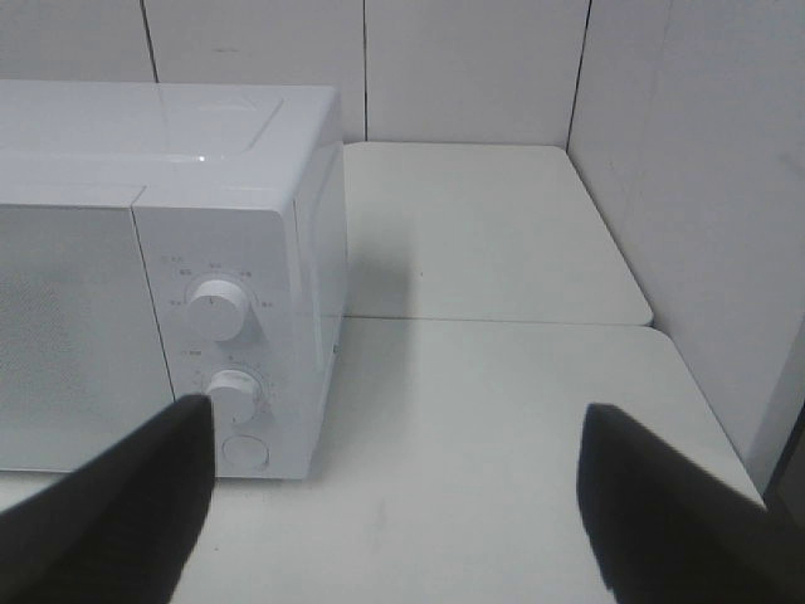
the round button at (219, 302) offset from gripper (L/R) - Left: 10.8 cm
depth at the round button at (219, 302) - 38.9 cm
